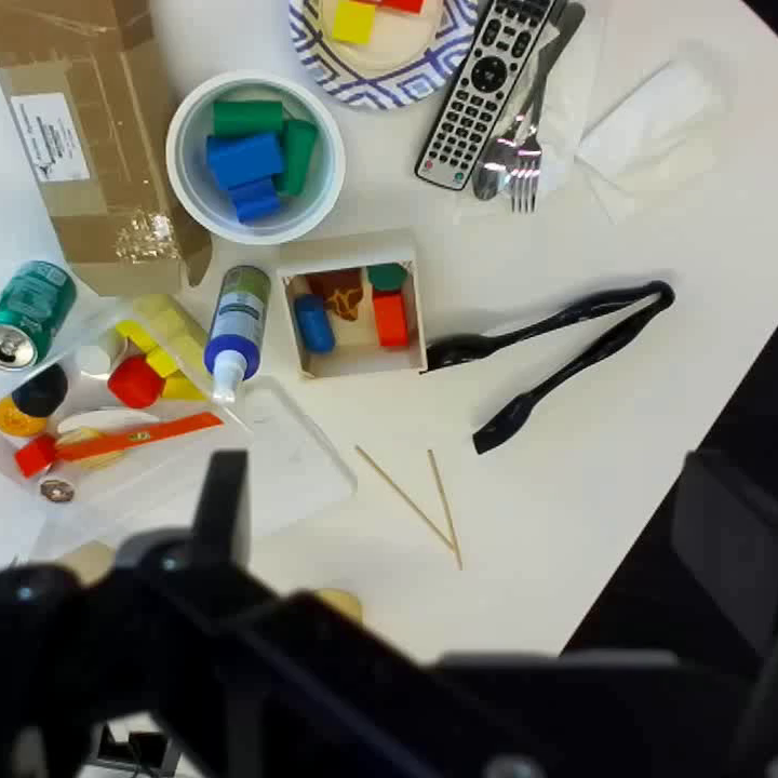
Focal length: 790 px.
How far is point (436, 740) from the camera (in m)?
0.07
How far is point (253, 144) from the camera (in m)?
0.66
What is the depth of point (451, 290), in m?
0.81
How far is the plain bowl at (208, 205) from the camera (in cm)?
67.0
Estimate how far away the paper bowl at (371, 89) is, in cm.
65.8
